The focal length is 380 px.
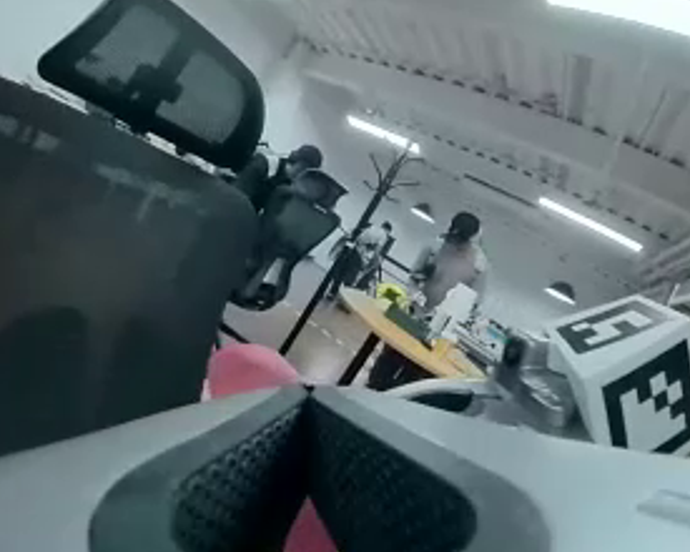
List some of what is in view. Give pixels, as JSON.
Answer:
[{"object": "cloth", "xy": [249, 375]}]

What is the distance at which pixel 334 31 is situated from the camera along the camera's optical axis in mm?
3747

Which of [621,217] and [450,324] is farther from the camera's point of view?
[621,217]

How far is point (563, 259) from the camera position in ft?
15.957

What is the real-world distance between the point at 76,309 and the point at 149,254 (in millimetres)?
125

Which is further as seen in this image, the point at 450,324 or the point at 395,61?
the point at 395,61

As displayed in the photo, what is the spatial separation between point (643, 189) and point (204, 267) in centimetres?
390.7

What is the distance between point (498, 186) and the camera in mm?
4676

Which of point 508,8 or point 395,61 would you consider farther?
point 395,61

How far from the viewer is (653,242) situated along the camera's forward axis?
396.3cm

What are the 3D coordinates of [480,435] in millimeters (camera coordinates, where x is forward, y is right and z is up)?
(88, 32, -38)

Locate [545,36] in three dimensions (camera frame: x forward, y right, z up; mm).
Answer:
(1957, 1306, 1438)

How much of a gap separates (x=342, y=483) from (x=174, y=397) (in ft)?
1.829

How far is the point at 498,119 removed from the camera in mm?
3467

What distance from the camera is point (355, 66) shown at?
414.3cm

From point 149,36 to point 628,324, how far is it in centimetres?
52.5

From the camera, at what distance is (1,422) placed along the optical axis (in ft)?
1.071

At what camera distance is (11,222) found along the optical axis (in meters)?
0.308
